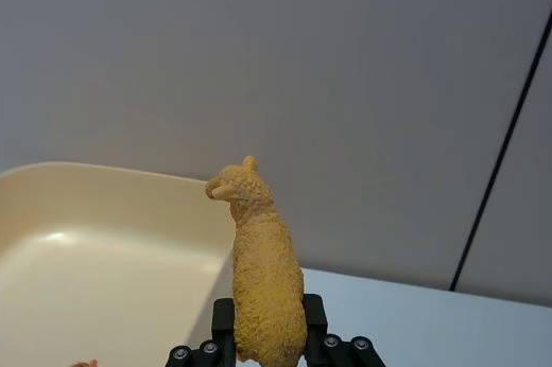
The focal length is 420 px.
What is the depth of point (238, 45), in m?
0.295
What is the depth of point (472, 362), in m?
0.317
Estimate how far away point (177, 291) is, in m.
0.368
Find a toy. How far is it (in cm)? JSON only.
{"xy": [270, 328], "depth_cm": 15.1}
